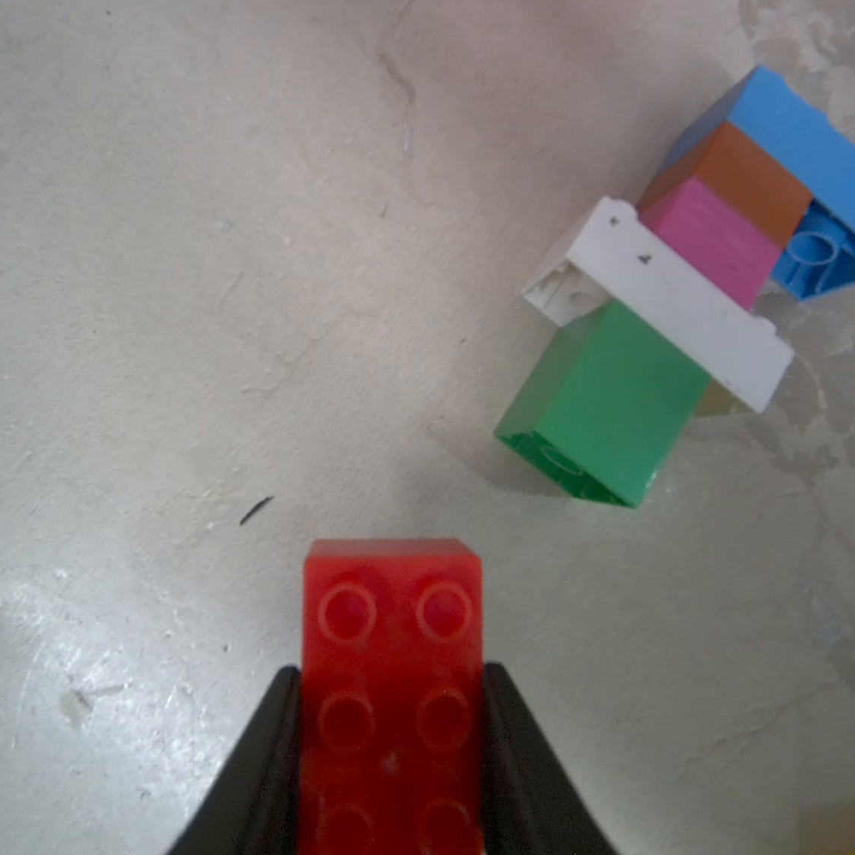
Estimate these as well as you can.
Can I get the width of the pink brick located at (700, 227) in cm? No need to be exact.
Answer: Roughly 2 cm
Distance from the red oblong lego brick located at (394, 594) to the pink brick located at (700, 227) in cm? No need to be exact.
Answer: Roughly 12 cm
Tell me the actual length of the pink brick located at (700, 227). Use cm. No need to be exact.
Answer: Roughly 3 cm
